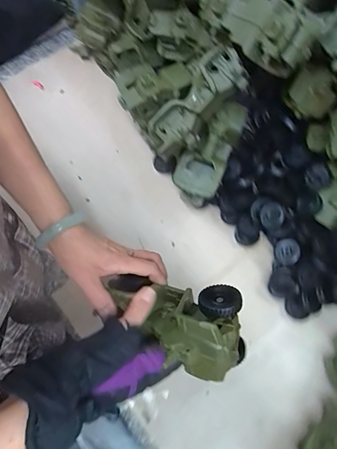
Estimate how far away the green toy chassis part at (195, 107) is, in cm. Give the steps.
Endpoints: (237, 54), (152, 148)
Physical span ~ 19.8 cm
Span in pixels = sqrt((237 - 152)**2 + (148 - 54)**2) = 127 px
Focal length ~ 330 px
Depth = focal length * physical span / span in pixels = 330 * 19.8 / 127 = 51.4 cm
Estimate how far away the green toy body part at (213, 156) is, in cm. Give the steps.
Endpoints: (234, 101), (192, 199)
Physical span ~ 18.2 cm
Span in pixels = sqrt((234 - 192)**2 + (199 - 101)**2) = 107 px
Depth = focal length * physical span / span in pixels = 330 * 18.2 / 107 = 56.1 cm
